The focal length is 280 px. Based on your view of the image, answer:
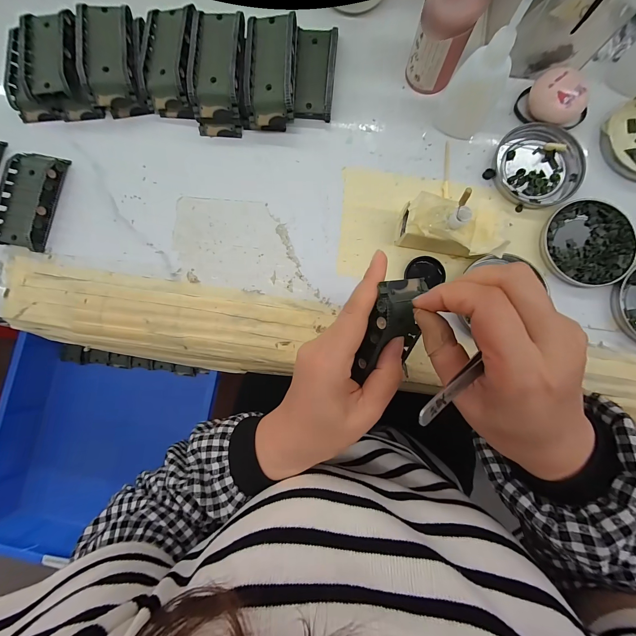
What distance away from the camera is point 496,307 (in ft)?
0.44

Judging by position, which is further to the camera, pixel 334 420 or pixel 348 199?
pixel 348 199

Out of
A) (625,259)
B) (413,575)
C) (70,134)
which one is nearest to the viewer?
(413,575)

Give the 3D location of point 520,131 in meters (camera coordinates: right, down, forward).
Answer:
(0.191, -0.177, 0.267)

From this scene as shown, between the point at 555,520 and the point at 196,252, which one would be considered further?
the point at 196,252

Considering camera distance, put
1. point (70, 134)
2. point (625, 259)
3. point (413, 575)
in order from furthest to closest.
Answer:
point (70, 134) → point (625, 259) → point (413, 575)

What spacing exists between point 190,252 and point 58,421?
0.58 metres

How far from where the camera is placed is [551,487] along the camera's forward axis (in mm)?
181

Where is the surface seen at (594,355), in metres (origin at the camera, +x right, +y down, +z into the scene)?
(0.250, 0.034, 0.255)

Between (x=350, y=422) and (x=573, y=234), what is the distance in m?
0.28

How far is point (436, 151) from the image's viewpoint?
0.902 ft

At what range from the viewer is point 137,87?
27.4 cm

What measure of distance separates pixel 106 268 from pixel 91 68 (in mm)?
186

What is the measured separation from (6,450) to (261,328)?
611 mm

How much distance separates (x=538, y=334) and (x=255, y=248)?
230 mm

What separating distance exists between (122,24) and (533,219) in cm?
43.0

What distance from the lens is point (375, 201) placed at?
27.3 centimetres

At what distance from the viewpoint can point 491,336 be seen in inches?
5.30

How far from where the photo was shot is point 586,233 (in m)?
0.26

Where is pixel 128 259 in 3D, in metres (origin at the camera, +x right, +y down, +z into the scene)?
(-0.187, -0.057, 0.279)

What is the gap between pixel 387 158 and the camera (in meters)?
0.28

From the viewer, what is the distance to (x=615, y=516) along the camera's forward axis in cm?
15.1

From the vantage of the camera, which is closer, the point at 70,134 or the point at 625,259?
the point at 625,259
